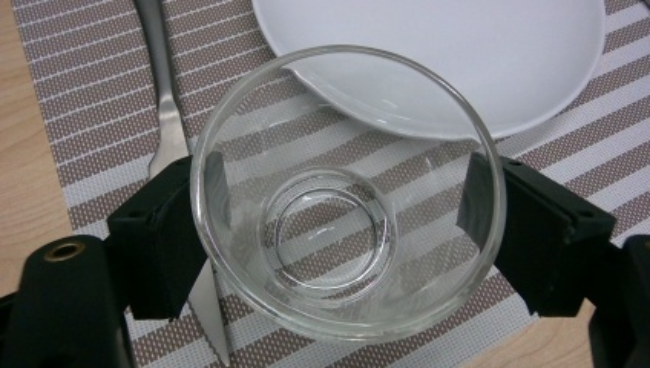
From the spot at pixel column 186, row 282, how far is the spot at pixel column 640, row 218? I need it in centimetres. A rough figure will do. approx 21 cm
From the spot at pixel column 16, row 267, how far is the spot at pixel column 336, row 190? I need it in centimetres. A rough figure will do. approx 15 cm
From the spot at pixel column 567, row 341, how far is the spot at pixel column 284, row 32? I need it in centimetres. A rough figure will do. approx 20 cm
